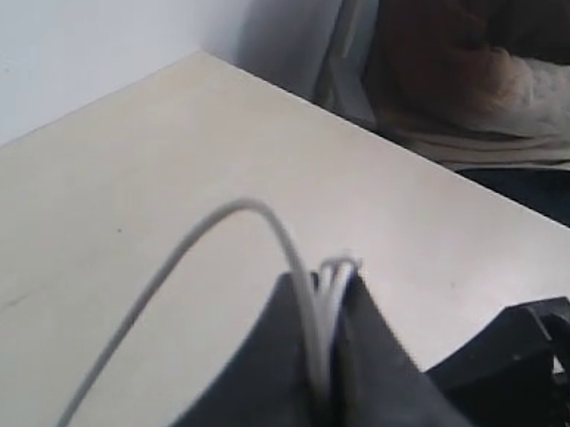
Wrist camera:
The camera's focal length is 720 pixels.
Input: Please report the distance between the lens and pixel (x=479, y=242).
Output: Roughly 0.745 meters from the viewpoint.
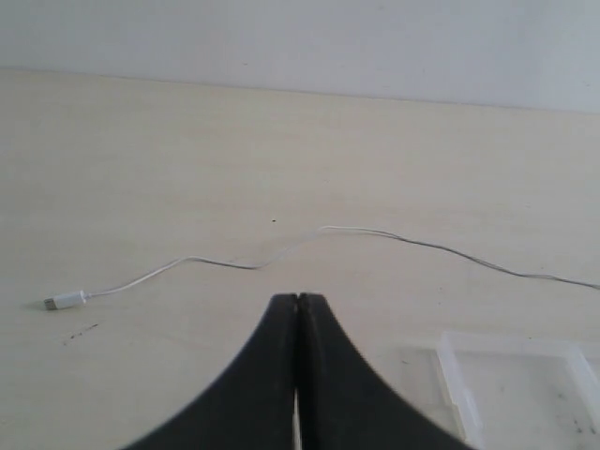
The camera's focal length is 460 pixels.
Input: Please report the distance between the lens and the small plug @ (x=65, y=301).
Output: Roughly 0.332 meters from the viewpoint.
